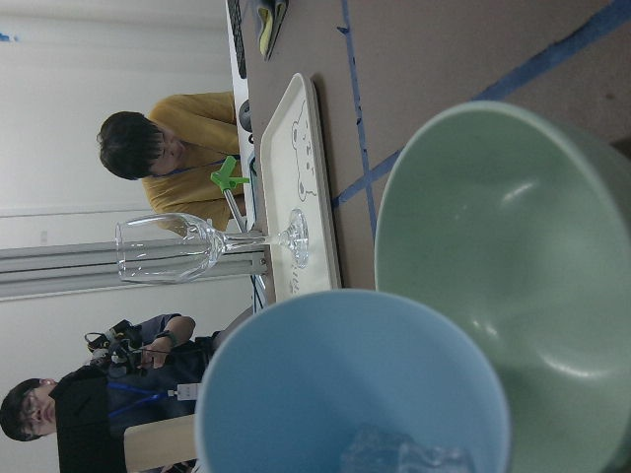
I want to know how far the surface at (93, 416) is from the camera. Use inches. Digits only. 45.0
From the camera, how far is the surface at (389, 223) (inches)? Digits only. 8.6
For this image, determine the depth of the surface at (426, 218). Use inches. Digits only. 8.6
